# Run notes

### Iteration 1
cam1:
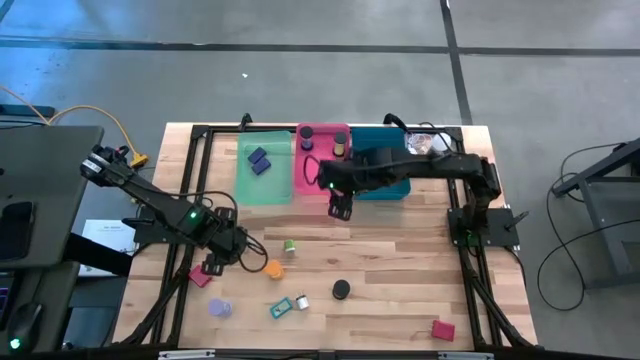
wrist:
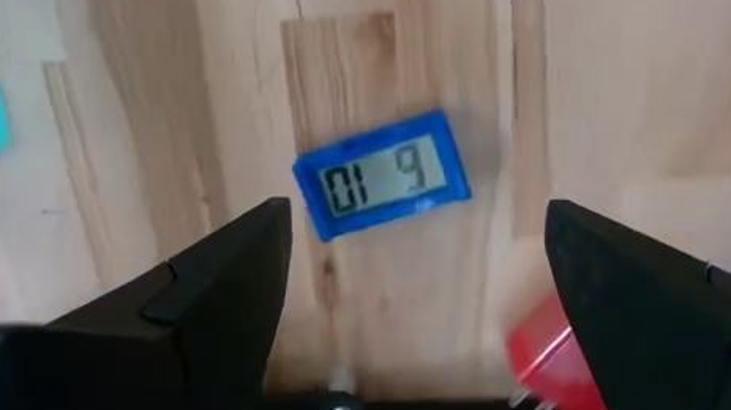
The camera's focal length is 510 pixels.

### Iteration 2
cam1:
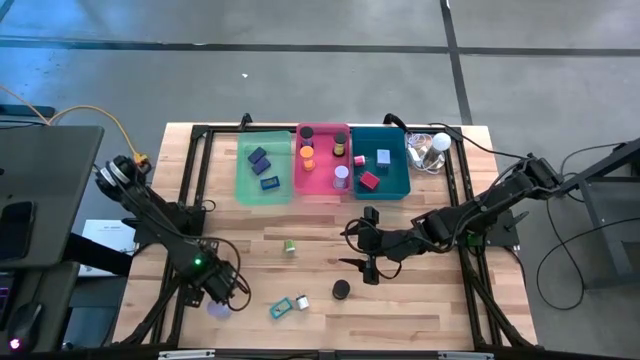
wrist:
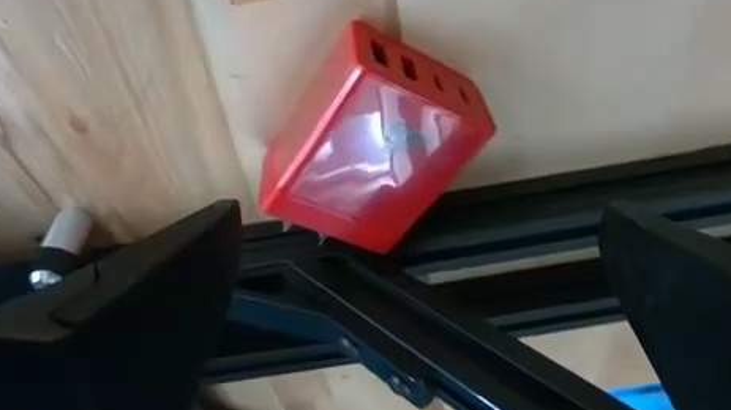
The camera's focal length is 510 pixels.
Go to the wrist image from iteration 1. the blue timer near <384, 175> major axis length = 6.3 centimetres
